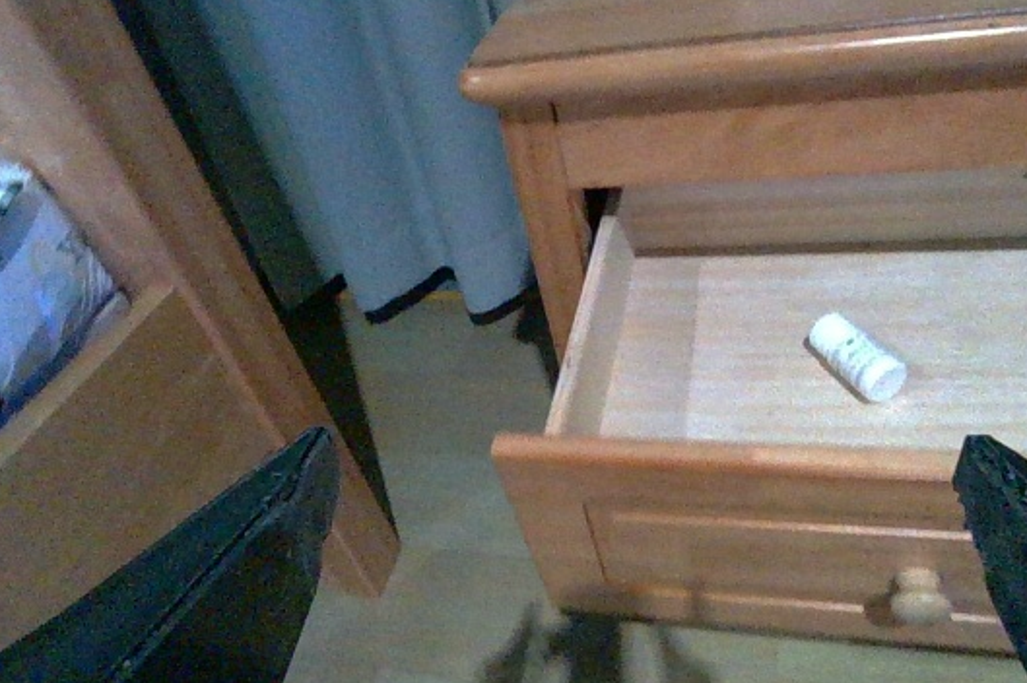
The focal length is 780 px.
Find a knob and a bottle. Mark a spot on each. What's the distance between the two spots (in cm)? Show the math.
Knob: at (917, 602), depth: about 32.6 cm
Bottle: at (849, 350), depth: about 45.2 cm
Gap in the image plane: about 10.0 cm
Depth gap = 45.2 - 32.6 = 12.6 cm
Total distance = sqrt(gap in the image plane^2 + depth gap^2) = sqrt(10.0^2 + 12.6^2) = 16.1 cm
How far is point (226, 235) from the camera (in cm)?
51.9
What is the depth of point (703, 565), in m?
0.362
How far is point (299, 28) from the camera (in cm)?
77.2
